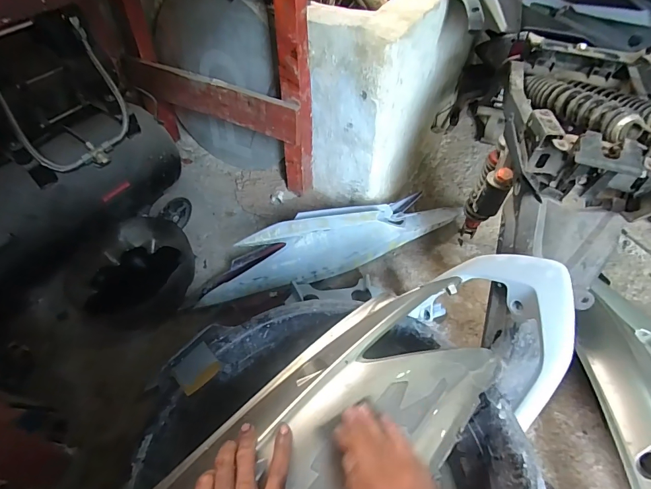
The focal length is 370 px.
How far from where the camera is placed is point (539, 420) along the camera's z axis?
0.70 meters

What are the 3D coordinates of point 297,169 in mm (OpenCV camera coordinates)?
(-70, -188, 936)

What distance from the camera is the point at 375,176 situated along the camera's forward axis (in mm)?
938

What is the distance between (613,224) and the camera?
57.2 centimetres

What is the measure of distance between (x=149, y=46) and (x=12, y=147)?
496mm

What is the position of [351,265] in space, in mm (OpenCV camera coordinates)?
(61, 49, 881)

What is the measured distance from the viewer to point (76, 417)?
2.152ft

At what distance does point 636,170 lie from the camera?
502 millimetres

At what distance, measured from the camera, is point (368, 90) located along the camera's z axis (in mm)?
759

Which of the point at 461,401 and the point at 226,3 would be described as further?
the point at 226,3

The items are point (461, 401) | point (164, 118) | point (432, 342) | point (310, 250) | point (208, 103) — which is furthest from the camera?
point (164, 118)

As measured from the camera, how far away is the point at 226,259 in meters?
0.94

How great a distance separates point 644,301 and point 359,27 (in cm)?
87.0

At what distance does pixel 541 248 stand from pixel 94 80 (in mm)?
883

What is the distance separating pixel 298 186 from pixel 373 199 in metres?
0.20

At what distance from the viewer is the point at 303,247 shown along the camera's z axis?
80.5 cm

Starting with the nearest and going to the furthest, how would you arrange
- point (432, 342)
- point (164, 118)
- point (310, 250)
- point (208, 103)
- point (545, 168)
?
point (432, 342) < point (545, 168) < point (310, 250) < point (208, 103) < point (164, 118)

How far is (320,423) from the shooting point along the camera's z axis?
397 mm

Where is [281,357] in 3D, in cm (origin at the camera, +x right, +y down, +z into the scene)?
(-6.8, 17.4, 57.7)

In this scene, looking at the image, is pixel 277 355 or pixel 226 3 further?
pixel 226 3

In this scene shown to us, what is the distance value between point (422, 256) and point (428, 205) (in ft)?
0.70

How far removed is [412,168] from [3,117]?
93.5cm
